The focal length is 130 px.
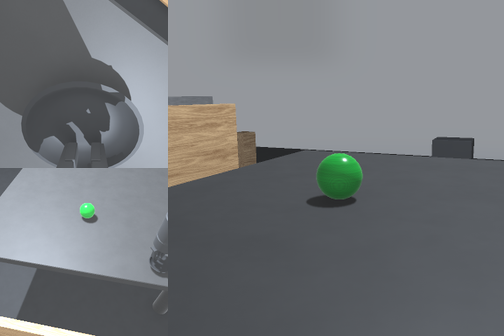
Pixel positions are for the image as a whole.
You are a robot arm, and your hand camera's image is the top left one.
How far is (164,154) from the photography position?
11.3 centimetres

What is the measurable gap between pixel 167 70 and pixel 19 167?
0.547 ft

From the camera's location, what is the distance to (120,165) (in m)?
0.124

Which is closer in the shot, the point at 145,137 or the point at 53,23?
the point at 53,23

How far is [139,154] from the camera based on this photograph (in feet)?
0.379

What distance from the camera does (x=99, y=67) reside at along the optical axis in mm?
83

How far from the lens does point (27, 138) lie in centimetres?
9.2

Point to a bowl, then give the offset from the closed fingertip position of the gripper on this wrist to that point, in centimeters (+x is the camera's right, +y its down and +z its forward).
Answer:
(82, 123), offset (-0.2, -2.2, -0.3)

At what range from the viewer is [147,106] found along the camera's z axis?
0.093 metres

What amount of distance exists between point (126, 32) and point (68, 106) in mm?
63

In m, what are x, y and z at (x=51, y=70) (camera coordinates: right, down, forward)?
(-0.022, -0.009, 0.088)

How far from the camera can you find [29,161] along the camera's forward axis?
132 mm

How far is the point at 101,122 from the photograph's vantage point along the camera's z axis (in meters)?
0.098

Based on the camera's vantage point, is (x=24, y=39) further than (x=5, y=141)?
No

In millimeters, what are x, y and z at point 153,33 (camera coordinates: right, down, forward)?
(42, -30, 72)

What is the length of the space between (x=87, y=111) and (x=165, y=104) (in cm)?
5.9

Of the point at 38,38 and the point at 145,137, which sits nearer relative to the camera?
the point at 38,38

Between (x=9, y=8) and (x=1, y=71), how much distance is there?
4.1 centimetres
